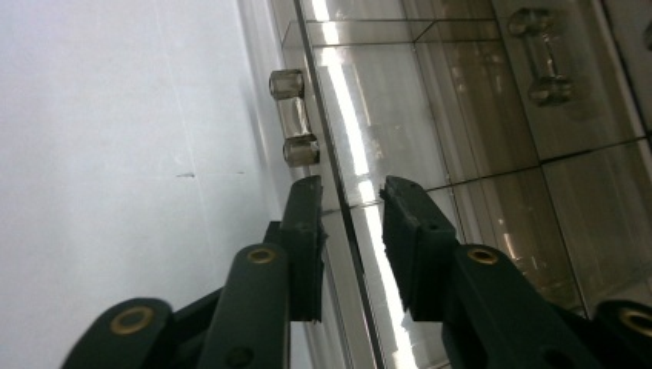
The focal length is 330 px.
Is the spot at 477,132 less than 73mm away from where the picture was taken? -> Nope.
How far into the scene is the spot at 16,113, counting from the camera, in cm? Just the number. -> 10.6
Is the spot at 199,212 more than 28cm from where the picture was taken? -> Nope.
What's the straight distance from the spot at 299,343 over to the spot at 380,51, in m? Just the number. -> 0.130
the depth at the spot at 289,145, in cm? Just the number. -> 11.0
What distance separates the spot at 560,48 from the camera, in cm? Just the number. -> 11.1
